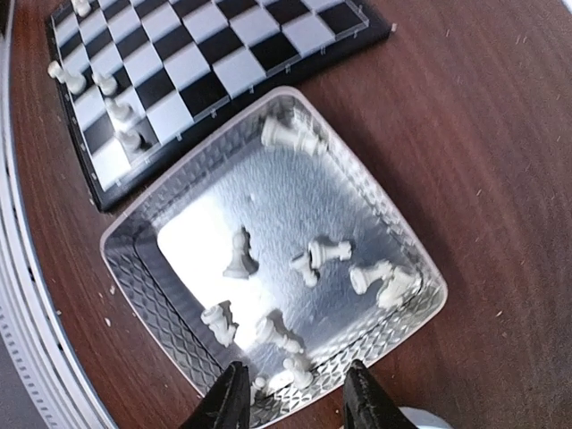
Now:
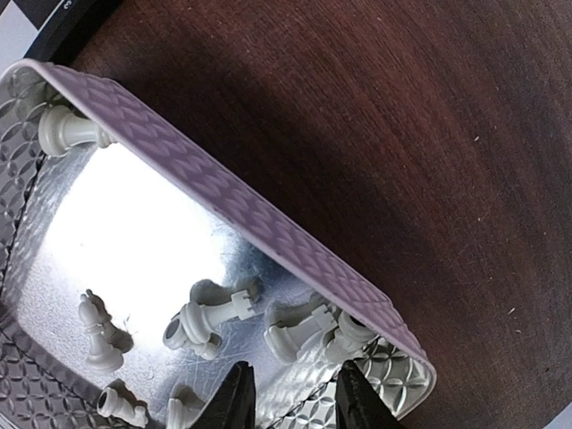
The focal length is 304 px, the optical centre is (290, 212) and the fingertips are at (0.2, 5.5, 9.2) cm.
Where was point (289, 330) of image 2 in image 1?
[366, 272]
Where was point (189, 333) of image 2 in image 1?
[314, 256]
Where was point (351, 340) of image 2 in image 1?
[399, 285]
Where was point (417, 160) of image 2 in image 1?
[445, 197]
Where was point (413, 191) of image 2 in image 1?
[440, 213]
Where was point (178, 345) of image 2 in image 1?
[299, 267]
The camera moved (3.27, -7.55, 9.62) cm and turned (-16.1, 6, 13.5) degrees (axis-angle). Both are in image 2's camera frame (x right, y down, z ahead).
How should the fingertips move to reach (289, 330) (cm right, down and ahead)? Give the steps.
Match in image 1: (366, 272)
Lens distortion: small
With the camera's turn undone = (366, 272) rotated by (16.1, -6, -13.5) degrees = (334, 171)
Parallax in y = 171 - 330 = -159 px
Pixels from centre = 171 - 212 = -41 px
Depth = (focal length * move down - pixels from centre * move ahead) / parallax = (304 * (-7.55) - (-41) * 9.62) / (-159) = (-2295.2 - (-394.42)) / (-159) = -1900.78 / (-159) = 12.0 cm
Right of the camera: about -0.1 cm
Down from the camera: about 4.9 cm
From the fingertips = (right, down, depth) - fingertips = (-0.1, 4.9, 12.0) - (0.2, 5.5, 9.2) = (-0.3, -0.6, 2.8) cm
Between the fingers? no
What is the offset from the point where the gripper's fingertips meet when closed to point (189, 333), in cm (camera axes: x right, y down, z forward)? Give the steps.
Match in image 1: (314, 256)
Lens distortion: noticeable, but triangulation still works here
With the camera's turn undone = (314, 256) rotated by (16.1, -6, -13.5) degrees = (282, 168)
Parallax in y = 168 - 333 = -165 px
Pixels from centre = 168 - 212 = -44 px
Depth = (focal length * move down - pixels from centre * move ahead) / parallax = (304 * (-7.55) - (-44) * 9.62) / (-165) = (-2295.2 - (-423.28)) / (-165) = -1871.92 / (-165) = 11.3 cm
Right of the camera: about -4.2 cm
Down from the camera: about 5.0 cm
From the fingertips = (right, down, depth) - fingertips = (-4.2, 5.0, 11.3) - (0.2, 5.5, 9.2) = (-4.4, -0.5, 2.1) cm
Between the fingers? no
